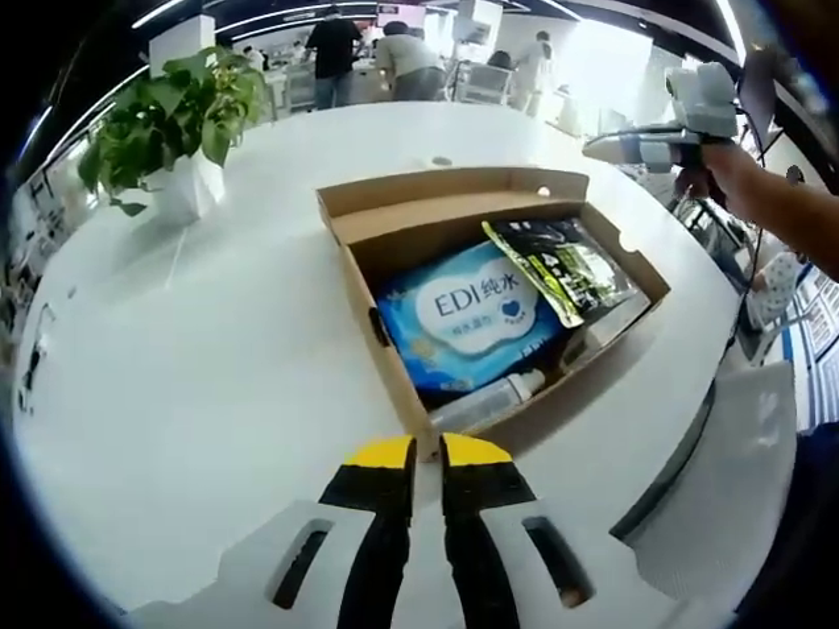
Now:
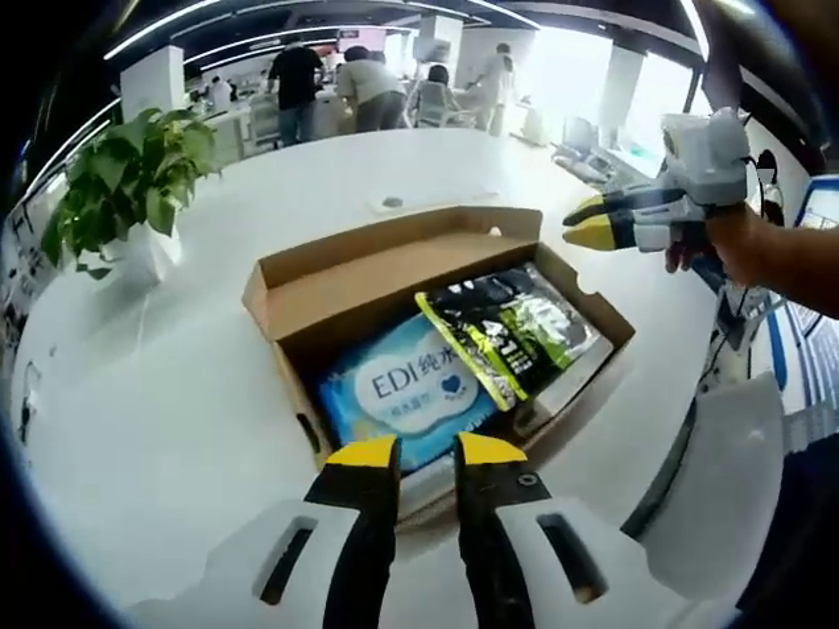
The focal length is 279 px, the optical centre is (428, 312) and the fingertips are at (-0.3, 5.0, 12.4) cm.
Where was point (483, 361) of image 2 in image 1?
[545, 285]
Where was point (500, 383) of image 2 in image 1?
[561, 305]
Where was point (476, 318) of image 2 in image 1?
[537, 250]
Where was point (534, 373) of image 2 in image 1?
[588, 305]
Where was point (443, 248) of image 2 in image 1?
[499, 198]
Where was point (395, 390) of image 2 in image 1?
[457, 310]
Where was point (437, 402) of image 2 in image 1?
[497, 324]
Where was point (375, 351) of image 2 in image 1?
[438, 273]
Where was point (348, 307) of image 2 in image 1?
[421, 224]
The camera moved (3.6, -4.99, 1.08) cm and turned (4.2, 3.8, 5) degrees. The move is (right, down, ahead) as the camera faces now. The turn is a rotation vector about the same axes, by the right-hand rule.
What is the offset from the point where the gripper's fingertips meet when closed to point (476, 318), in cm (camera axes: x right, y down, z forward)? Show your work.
Same point in image 1: (537, 250)
Lens distortion: too large to triangulate
Depth ~ 22.8 cm
Right of the camera = (x - centre x) * depth / focal length = (476 - 428) * 22.8 / 279 = 3.9 cm
Down from the camera = (y - centre y) * depth / focal length = (318 - 312) * 22.8 / 279 = 0.5 cm
From the fingertips = (right, down, depth) - fingertips = (3.9, 0.5, 22.8) - (-0.3, 5.0, 12.4) = (4.2, -4.5, 10.4) cm
Between the fingers? no
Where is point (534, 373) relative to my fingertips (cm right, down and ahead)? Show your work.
Same point in image 1: (588, 305)
Lens distortion: too large to triangulate
Depth ~ 20.3 cm
Right of the camera ~ 8.3 cm
Down from the camera ~ 4.8 cm
From the fingertips = (right, down, depth) - fingertips = (8.3, 4.8, 20.3) - (-0.3, 5.0, 12.4) = (8.6, -0.2, 7.9) cm
Between the fingers? no
